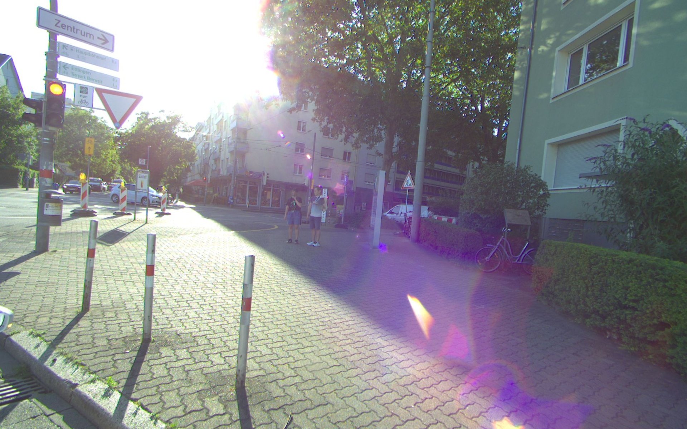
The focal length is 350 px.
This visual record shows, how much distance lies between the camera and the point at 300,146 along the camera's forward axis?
46.3 meters

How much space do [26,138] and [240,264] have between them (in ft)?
153

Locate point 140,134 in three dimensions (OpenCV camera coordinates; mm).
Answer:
(-23120, -9721, 39930)

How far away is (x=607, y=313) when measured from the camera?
433 cm

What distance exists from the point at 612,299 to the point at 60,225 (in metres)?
8.93

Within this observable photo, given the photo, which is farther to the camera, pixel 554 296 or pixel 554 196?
pixel 554 196

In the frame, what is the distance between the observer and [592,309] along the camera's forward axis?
4647 millimetres

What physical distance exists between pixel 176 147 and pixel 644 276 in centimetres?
4394

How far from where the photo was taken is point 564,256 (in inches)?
204

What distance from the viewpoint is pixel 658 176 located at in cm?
465

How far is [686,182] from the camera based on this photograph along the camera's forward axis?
4419 millimetres

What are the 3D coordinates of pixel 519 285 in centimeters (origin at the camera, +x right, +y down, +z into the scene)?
(367, 124, 741)

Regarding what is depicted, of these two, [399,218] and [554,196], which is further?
[399,218]

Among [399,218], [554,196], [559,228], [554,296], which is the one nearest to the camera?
[554,296]

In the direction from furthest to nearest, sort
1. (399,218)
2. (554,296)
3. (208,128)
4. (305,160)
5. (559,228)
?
(208,128) > (305,160) > (399,218) > (559,228) > (554,296)

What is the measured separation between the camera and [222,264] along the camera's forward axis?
23.0 ft

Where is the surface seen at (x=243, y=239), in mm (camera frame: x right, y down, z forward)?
(-3111, 458, 10774)

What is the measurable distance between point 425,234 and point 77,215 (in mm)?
13174

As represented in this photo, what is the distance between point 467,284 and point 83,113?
81193mm

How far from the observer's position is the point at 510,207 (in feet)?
30.2

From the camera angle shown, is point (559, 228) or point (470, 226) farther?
point (470, 226)

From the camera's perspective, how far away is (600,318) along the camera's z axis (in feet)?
14.6

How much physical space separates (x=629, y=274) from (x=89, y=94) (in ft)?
30.0
